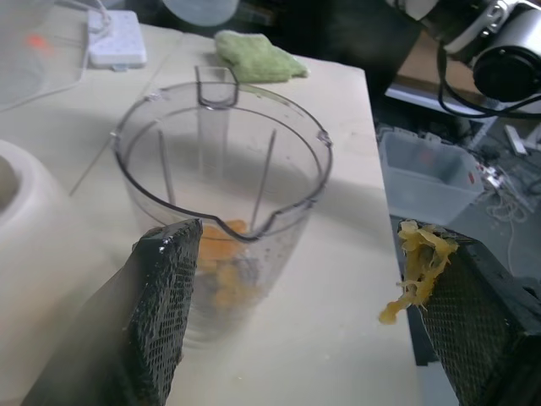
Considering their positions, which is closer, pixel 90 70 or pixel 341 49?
pixel 90 70

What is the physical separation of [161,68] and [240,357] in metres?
0.505

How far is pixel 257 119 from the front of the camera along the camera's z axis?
248mm

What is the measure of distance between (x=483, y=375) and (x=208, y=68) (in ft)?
2.072

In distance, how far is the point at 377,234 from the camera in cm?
41.1

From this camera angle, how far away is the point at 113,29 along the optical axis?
616 mm

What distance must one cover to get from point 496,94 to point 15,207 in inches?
15.77

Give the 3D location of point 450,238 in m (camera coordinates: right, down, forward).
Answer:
(0.044, 0.009, 0.081)

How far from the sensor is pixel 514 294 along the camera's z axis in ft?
0.207

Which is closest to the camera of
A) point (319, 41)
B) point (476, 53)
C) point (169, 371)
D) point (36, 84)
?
point (169, 371)

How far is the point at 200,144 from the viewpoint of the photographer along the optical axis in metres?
0.251

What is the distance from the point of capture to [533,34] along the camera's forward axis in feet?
0.949

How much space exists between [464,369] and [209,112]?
0.702ft

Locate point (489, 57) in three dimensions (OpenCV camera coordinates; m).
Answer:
(0.204, -0.137, 0.305)

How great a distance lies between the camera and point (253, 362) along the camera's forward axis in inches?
11.29

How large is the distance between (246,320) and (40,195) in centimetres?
19.9

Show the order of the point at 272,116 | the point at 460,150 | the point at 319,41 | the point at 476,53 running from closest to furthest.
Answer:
the point at 272,116 → the point at 476,53 → the point at 319,41 → the point at 460,150

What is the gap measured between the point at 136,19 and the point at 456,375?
0.759 m

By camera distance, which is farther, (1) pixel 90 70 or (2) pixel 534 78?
(1) pixel 90 70

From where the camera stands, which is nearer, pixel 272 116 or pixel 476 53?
pixel 272 116

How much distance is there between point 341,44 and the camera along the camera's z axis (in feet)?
2.632

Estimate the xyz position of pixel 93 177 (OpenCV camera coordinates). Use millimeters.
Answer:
(-212, -32, 395)

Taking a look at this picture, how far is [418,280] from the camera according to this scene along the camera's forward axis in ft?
0.297
